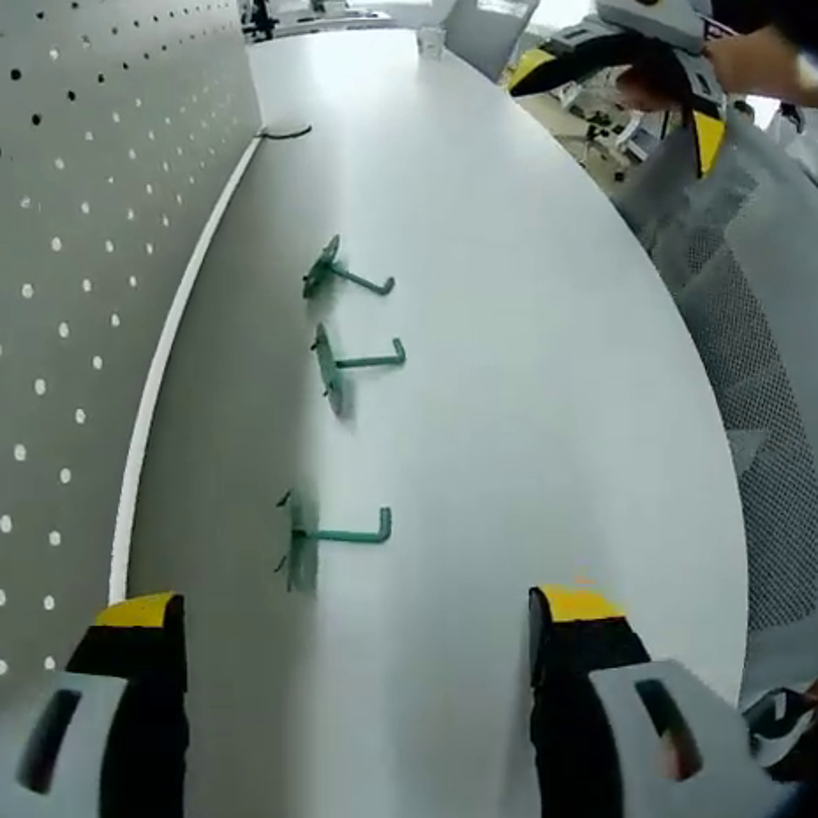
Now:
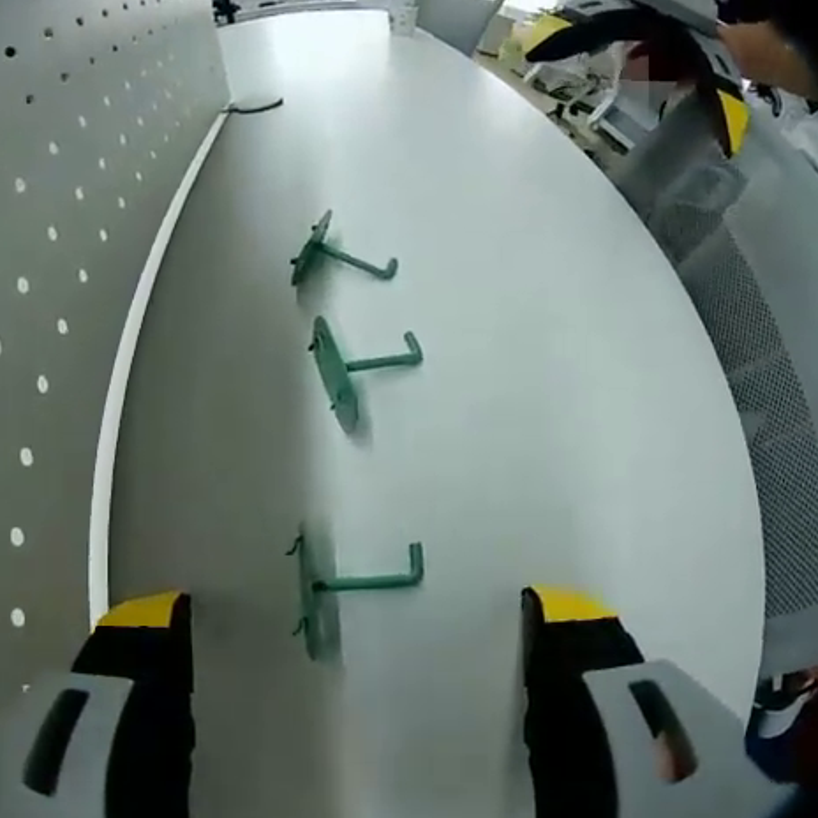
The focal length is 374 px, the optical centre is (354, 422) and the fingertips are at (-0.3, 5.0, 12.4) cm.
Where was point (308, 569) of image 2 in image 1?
[294, 519]
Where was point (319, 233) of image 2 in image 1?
[329, 254]
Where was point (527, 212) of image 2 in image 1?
[523, 234]
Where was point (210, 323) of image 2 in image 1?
[233, 326]
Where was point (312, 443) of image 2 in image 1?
[307, 423]
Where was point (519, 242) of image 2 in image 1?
[509, 262]
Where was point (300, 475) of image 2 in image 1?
[295, 447]
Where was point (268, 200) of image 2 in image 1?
[290, 219]
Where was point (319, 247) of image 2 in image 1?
[328, 267]
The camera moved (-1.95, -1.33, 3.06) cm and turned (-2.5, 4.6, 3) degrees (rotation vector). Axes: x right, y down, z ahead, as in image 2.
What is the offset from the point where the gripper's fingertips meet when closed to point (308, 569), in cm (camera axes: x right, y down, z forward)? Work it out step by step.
In image 1: (294, 519)
Lens distortion: small
Corrected for the turn = (294, 519) rotated by (2.5, -4.6, -3) degrees = (268, 507)
Parallax in y = 507 - 569 = -62 px
Pixels from centre = 507 - 422 = 85 px
Depth = (focal length × move down - pixels from centre × move ahead) / parallax = (374 × (-1.33) - 85 × 3.06) / (-62) = (-497.42 - 260.1) / (-62) = -757.52 / (-62) = 12.2 cm
Right of the camera ≈ -1.6 cm
Down from the camera ≈ 5.1 cm
From the fingertips = (right, down, depth) - fingertips = (-1.6, 5.1, 12.2) - (-0.3, 5.0, 12.4) = (-1.3, 0.1, -0.2) cm
Between the fingers? yes
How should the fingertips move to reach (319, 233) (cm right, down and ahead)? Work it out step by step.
In image 1: (329, 254)
Lens distortion: noticeable, but triangulation still works here
Corrected for the turn = (329, 254) rotated by (2.5, -4.6, -3) degrees = (288, 235)
Parallax in x = 288 - 319 = -31 px
Pixels from centre = 288 - 354 = -66 px
Depth = (focal length × move right - pixels from centre × move ahead) / parallax = (374 × (-1.95) - (-66) × 3.06) / (-31) = (-729.3 - (-201.96)) / (-31) = -527.34 / (-31) = 17.0 cm
Right of the camera ≈ -1.7 cm
Down from the camera ≈ -9.5 cm
From the fingertips = (right, down, depth) - fingertips = (-1.7, -9.5, 17.0) - (-0.3, 5.0, 12.4) = (-1.4, -14.5, 4.6) cm
Between the fingers? no
